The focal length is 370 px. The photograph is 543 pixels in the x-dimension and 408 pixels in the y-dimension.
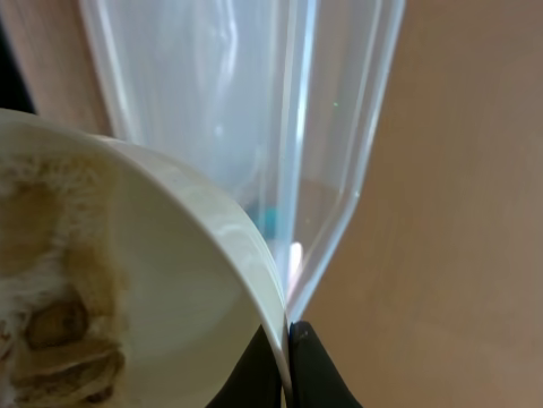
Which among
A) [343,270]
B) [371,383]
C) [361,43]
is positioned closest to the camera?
[361,43]

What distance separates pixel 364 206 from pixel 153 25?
1.756ft

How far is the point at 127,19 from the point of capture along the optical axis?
182mm

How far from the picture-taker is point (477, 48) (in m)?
0.450

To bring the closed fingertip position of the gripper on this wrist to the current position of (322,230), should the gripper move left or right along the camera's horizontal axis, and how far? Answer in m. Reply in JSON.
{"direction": "right", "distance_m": 0.043}

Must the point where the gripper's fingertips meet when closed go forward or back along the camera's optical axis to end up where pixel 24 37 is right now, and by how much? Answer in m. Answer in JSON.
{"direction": "forward", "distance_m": 0.050}

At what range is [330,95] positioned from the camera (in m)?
0.315

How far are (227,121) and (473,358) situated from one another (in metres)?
0.754

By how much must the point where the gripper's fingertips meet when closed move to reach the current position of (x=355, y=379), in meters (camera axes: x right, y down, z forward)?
(0.232, 0.452, 0.912)

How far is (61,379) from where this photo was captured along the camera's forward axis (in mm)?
118

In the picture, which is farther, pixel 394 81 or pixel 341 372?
pixel 341 372

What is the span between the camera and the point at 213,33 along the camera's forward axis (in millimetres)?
242

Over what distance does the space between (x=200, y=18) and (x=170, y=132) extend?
0.072m

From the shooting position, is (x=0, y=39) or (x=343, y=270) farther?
(x=343, y=270)

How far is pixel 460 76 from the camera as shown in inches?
18.74

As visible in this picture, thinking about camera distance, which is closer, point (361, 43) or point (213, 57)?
point (213, 57)

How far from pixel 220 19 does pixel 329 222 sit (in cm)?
18.8

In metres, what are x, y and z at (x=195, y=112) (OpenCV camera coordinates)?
(-0.052, -0.062, 0.252)

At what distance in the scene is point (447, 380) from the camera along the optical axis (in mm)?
826

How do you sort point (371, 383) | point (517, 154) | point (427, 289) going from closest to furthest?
1. point (517, 154)
2. point (427, 289)
3. point (371, 383)

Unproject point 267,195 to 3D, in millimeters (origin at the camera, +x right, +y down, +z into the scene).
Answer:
(-4, -9, 401)

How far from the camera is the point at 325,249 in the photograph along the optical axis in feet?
1.025

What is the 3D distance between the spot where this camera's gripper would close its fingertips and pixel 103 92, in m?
0.151

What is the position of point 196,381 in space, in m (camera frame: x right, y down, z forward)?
(-0.025, 0.059, 0.122)

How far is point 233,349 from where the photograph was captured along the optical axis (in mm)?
116

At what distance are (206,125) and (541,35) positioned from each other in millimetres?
415

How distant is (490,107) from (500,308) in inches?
15.00
